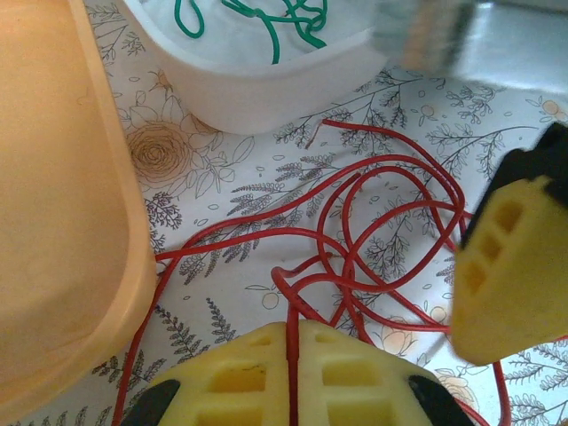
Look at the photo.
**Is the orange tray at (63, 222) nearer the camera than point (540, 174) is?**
no

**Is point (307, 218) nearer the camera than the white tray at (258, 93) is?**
no

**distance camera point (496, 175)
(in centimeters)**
11.1 cm

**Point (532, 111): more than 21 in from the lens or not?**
no

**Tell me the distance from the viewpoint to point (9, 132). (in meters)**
0.183 m

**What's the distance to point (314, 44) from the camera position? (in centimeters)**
23.0 cm

